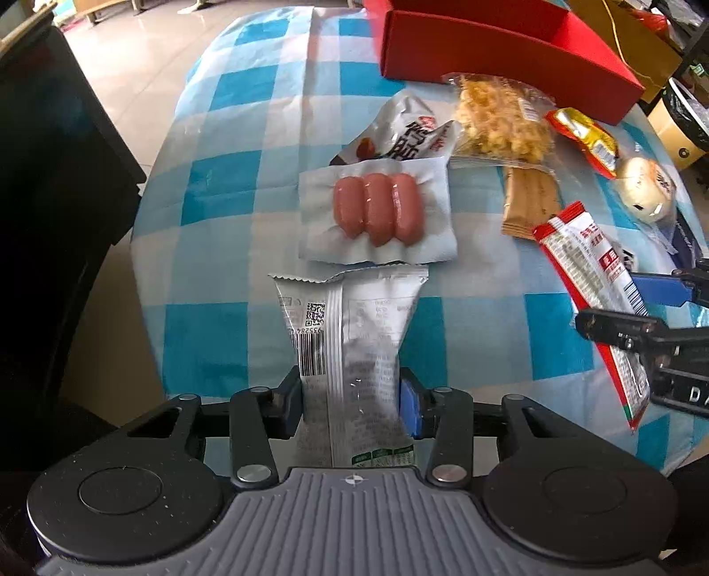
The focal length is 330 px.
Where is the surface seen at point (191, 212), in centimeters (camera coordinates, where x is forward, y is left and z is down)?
(19.3, 10.7, -5.6)

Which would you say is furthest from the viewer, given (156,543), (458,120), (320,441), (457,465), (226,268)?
(458,120)

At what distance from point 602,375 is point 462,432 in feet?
0.572

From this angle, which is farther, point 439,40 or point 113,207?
point 113,207

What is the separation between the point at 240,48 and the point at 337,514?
36.4 centimetres

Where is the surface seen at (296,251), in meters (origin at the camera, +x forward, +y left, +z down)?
(0.184, 0.033, -0.027)

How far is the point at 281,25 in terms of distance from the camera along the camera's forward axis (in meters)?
0.256

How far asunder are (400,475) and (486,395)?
129mm

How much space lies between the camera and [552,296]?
185 millimetres

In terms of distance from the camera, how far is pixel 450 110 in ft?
0.733

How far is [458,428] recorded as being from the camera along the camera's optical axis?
3.05 inches

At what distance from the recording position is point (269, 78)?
227 millimetres

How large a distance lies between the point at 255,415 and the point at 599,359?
8.45 inches

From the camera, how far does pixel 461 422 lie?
8.0 centimetres

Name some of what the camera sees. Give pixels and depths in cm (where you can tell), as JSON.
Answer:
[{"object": "silver snack packet", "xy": [350, 336], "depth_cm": 13.2}, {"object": "dark cabinet", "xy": [53, 177]}, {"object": "sausage pack", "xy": [377, 212], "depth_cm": 18.0}, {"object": "blue-and-white checked cloth", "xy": [248, 185], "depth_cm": 19.6}]

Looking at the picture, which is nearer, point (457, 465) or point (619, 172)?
point (457, 465)

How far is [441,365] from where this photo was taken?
173 millimetres

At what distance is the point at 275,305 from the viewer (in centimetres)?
17.8
